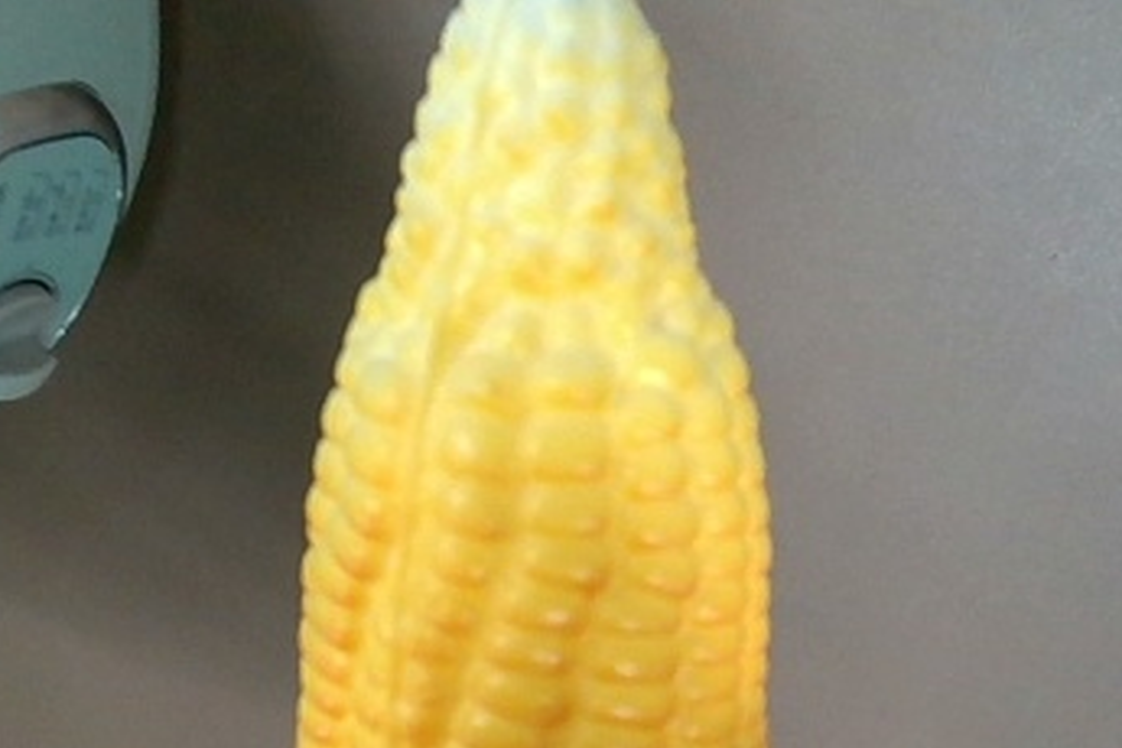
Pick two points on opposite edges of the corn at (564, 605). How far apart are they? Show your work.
Actual size ≈ 4.0 cm
Opposite edges: (305, 602), (767, 609)
Size in the image = √((767 − 305)² + (609 − 602)²) = 462 px
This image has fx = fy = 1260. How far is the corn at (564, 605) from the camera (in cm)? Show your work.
Distance from the camera = focal length × actual size ÷ size in the image = 1260 × 4.0 ÷ 462 = 10.9 cm
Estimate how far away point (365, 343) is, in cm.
10.4
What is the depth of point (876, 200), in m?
0.35
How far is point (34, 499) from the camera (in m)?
0.42
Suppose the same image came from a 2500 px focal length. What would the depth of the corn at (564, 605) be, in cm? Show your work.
Distance from the camera = focal length × actual size ÷ size in the image = 2500 × 4.0 ÷ 462 = 21.6 cm
